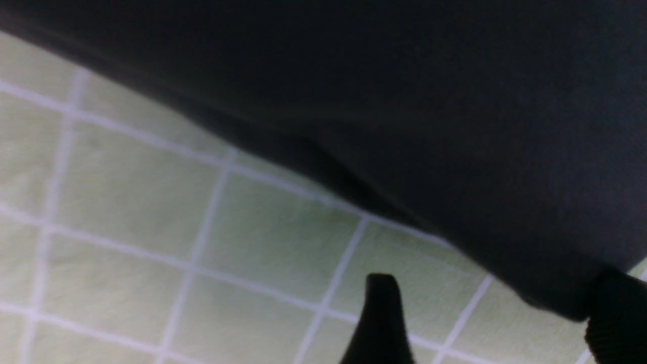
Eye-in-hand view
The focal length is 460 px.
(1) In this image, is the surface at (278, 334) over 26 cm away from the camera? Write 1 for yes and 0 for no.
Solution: 0
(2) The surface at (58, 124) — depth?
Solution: 14.0 cm
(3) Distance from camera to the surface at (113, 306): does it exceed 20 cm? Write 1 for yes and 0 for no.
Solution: 0
